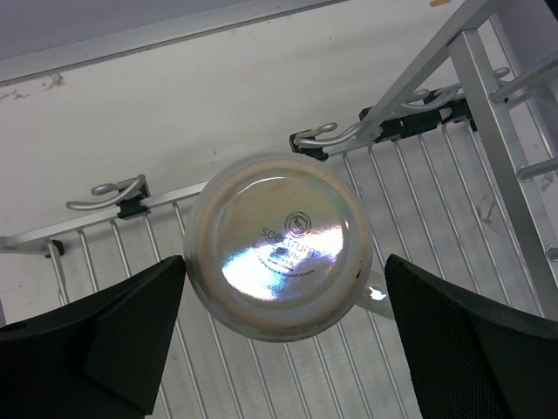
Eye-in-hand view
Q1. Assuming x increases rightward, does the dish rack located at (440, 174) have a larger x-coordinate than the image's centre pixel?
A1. Yes.

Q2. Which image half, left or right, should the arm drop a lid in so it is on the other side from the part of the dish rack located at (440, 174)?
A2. Left.

